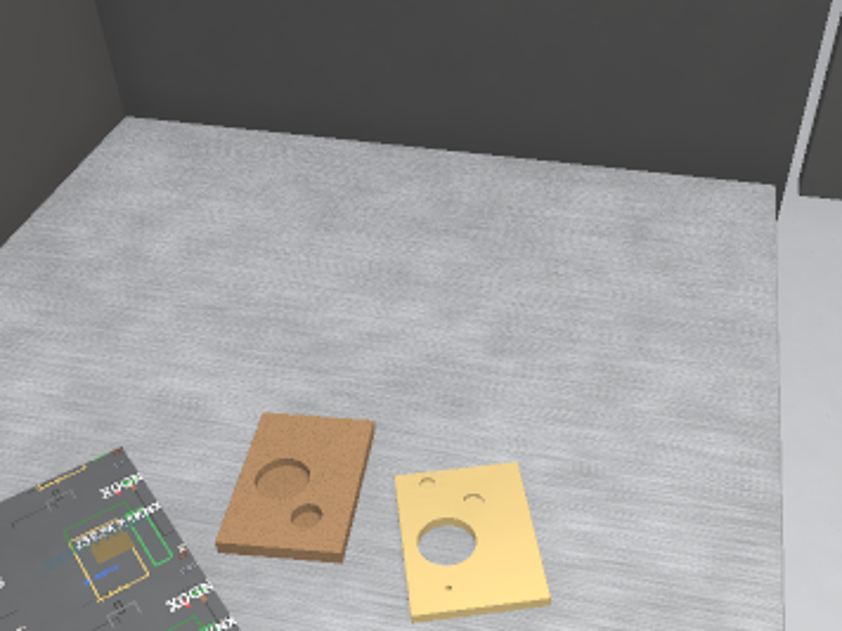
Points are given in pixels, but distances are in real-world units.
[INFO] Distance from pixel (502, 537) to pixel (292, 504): 151 millimeters
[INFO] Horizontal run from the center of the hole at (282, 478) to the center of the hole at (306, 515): 41 millimeters
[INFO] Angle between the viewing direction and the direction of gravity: 50°
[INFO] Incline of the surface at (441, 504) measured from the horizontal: 0°
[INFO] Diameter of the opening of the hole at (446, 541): 41 millimeters
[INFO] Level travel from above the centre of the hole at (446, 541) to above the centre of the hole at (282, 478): 132 millimeters
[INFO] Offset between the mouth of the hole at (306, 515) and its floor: 9 millimeters
